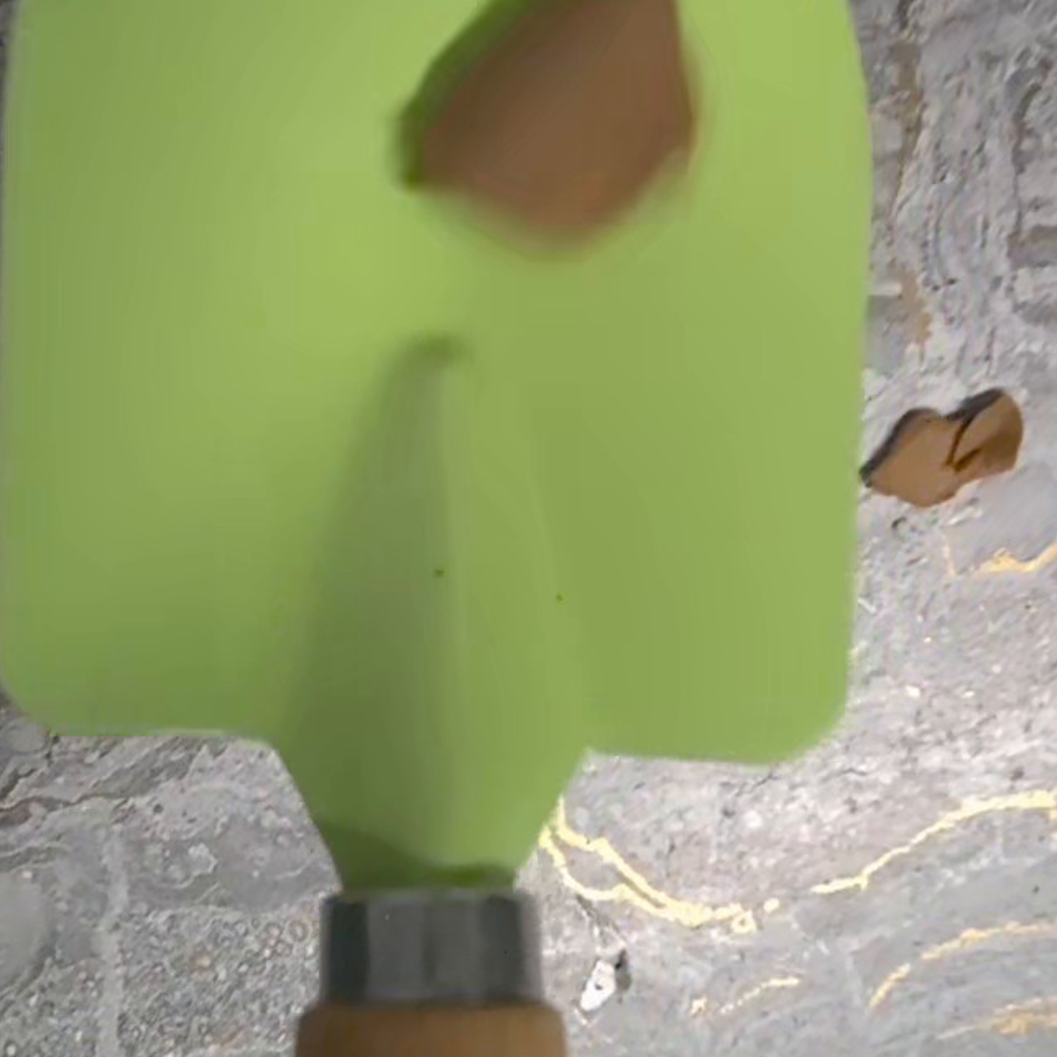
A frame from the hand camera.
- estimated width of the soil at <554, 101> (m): 0.024
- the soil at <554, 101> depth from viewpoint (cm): 9.1
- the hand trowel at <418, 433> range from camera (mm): 92
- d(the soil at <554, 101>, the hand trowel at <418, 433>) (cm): 2.8
